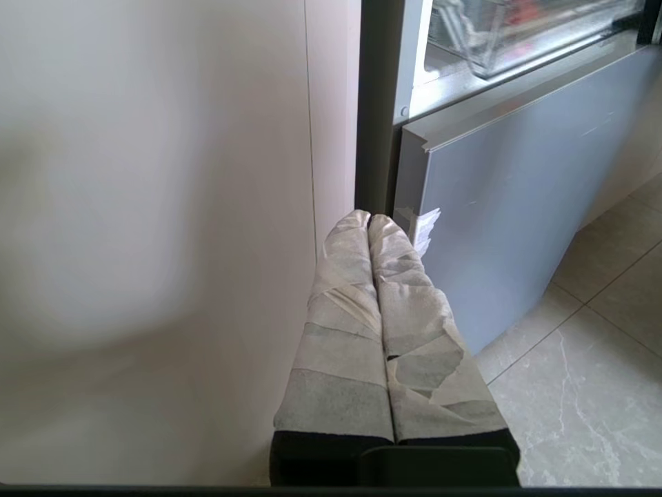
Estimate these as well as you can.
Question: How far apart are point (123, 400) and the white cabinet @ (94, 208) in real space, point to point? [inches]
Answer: ~11 inches

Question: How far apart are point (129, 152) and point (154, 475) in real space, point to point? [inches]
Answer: ~23 inches

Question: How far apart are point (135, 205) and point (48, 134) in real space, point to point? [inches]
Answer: ~4 inches

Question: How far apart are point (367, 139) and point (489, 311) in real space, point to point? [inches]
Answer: ~24 inches

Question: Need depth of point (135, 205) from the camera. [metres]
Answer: ~0.41 metres

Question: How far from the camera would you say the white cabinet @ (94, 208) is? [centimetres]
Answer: ~39 centimetres

